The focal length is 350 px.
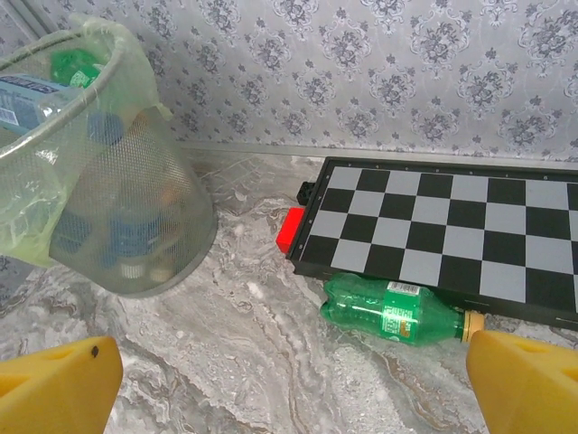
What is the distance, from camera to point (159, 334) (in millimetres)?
473

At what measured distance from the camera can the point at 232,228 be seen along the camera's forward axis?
0.553 metres

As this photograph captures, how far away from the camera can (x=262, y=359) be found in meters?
0.414

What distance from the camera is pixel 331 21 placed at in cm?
44.7

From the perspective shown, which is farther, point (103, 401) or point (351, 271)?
point (351, 271)

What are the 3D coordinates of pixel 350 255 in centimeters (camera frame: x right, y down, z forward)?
(7.2, 4.5, 42.0)

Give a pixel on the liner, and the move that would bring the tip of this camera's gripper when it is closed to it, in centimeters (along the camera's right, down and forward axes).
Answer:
(23, 218), offset (-25.1, -3.5, 23.3)

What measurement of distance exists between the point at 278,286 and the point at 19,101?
0.351 m

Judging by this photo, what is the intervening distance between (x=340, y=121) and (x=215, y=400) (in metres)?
0.437

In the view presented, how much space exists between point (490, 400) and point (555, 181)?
419mm

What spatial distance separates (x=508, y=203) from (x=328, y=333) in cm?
25.6

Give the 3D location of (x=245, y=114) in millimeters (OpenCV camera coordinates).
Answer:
(-82, -187, 639)

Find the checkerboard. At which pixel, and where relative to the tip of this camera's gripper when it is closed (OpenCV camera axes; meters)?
[452, 227], offset (0.185, -0.024, 0.312)

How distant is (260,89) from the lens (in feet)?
1.902

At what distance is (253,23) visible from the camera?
1.603 feet

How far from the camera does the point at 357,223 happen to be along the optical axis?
0.444m

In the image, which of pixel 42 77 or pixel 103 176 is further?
pixel 42 77

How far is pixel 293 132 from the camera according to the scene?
632 mm

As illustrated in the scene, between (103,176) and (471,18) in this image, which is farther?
(471,18)
